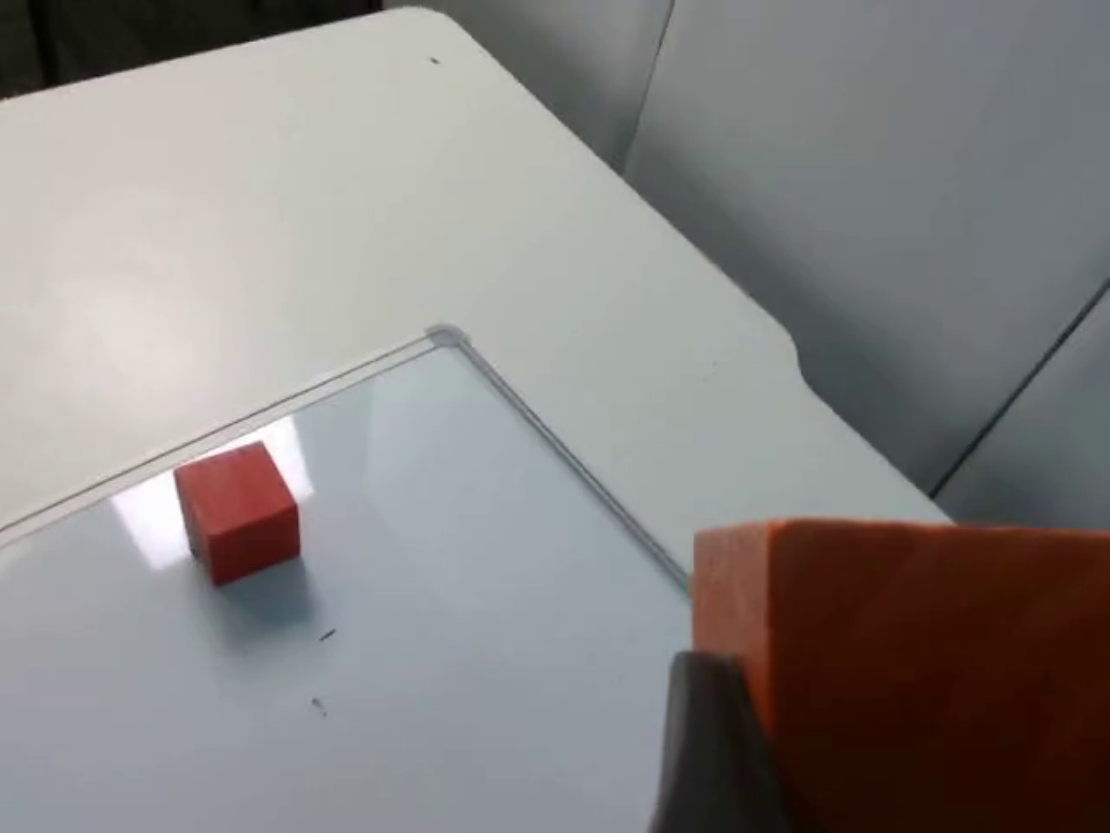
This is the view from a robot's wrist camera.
Q: I'd like to know the width of the red cube at (233, 493).
A: roughly 5.7 centimetres
Q: Where along the depth axis is the red cube at (233, 493), counting from the camera?
A: roughly 55.5 centimetres
Q: Find the depth of the whiteboard.
A: roughly 57.4 centimetres
